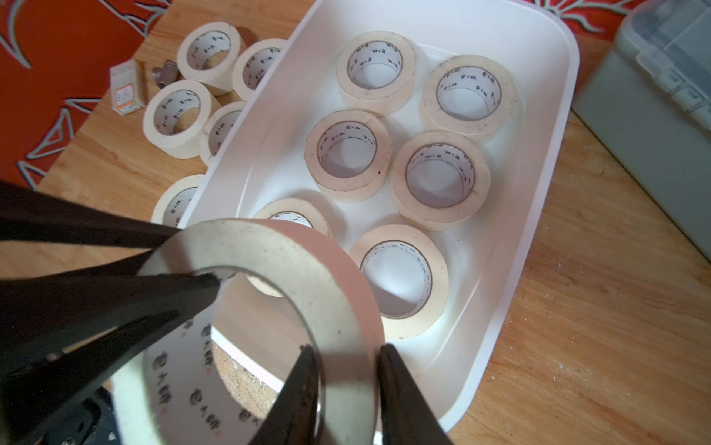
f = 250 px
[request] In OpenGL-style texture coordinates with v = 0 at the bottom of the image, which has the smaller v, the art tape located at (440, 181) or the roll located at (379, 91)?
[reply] the art tape
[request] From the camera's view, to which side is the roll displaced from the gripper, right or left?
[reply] right
